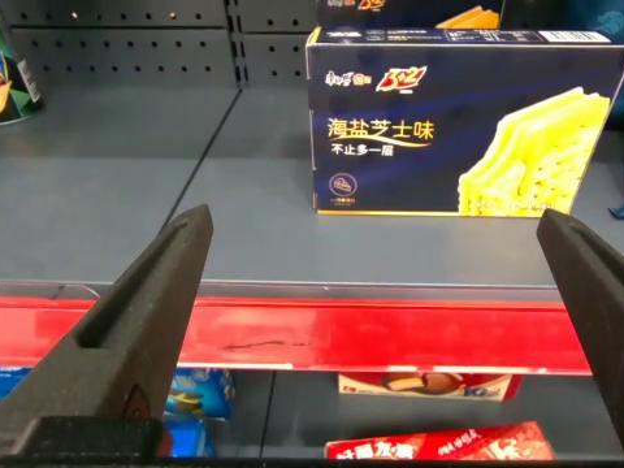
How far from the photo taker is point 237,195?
0.298m

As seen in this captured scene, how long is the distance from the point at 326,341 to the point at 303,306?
0.023 meters

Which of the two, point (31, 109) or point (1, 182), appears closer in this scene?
point (1, 182)

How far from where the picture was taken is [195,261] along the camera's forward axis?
0.374ft

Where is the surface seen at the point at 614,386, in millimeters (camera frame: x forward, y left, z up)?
(83, -63, -32)

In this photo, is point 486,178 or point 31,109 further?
point 31,109

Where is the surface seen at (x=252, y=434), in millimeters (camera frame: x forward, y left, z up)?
(578, 78, -270)

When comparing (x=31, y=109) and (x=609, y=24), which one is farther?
(x=31, y=109)

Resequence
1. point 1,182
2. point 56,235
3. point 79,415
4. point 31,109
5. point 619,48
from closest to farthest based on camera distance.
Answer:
point 79,415 → point 619,48 → point 56,235 → point 1,182 → point 31,109

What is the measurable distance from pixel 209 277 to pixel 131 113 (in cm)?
24.8

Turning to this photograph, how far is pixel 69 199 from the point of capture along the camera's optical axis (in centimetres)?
31.0

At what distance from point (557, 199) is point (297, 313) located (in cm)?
17.1

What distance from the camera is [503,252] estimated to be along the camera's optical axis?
0.777 ft

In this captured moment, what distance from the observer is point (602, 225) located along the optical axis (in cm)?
24.8

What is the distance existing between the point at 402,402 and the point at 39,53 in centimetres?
60.6

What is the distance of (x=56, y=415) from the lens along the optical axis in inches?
2.57

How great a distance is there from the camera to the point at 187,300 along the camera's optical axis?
0.108 m

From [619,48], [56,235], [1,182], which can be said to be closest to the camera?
[619,48]

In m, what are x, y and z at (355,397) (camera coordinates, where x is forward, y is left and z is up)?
(0.605, -0.063, -0.234)

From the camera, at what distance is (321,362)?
231mm

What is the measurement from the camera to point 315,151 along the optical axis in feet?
0.812

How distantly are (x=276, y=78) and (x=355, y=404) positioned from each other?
0.440 m

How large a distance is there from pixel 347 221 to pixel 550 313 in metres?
0.126
